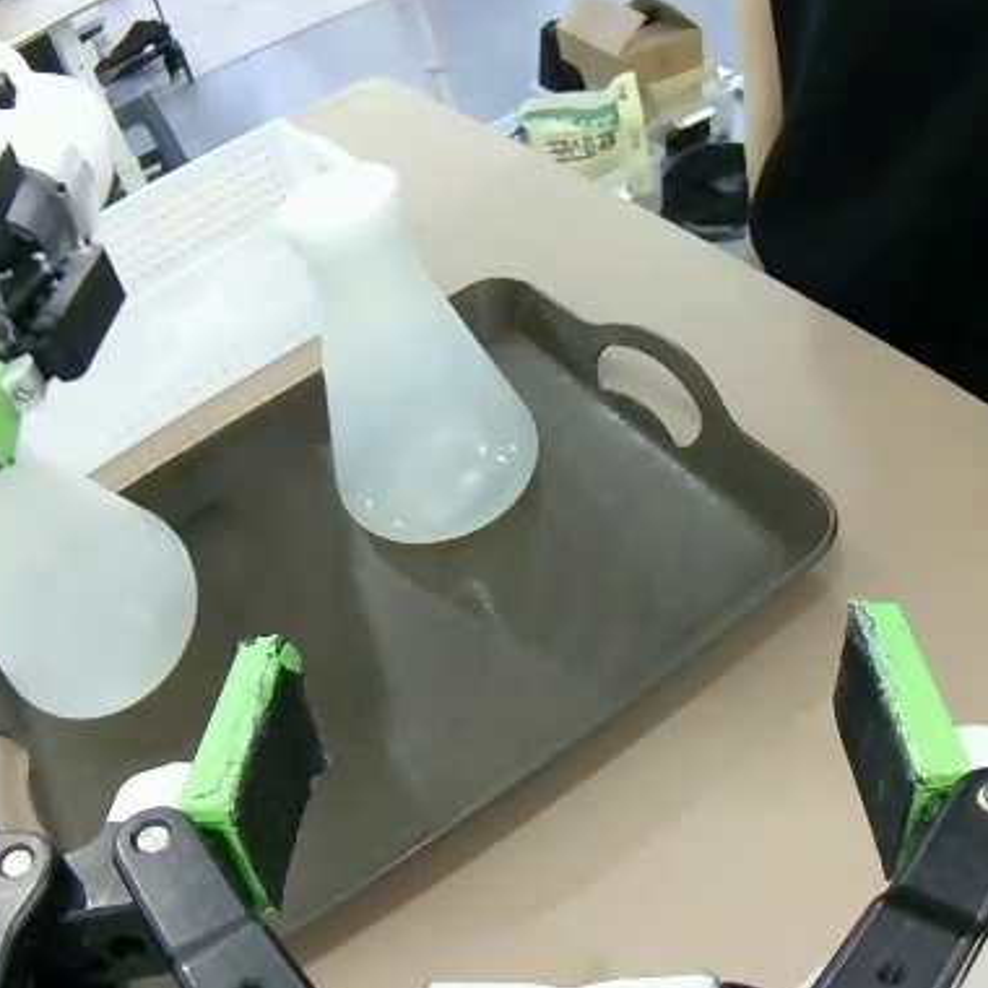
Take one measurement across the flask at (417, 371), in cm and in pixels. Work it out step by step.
Physical span ~ 17.5 cm
Edge pixels: (372, 163), (454, 537)
Span in the image = sqrt((454 - 372)**2 + (537 - 163)**2) = 383 px
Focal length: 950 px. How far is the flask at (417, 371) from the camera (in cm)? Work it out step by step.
Distance = focal length * physical span / span in the image = 950 * 17.5 / 383 = 43.4 cm
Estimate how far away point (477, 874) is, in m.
0.339
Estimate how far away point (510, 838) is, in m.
0.349
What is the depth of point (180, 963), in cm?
7.1
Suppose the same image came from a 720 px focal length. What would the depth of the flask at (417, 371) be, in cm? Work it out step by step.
Distance = focal length * physical span / span in the image = 720 * 17.5 / 383 = 32.9 cm
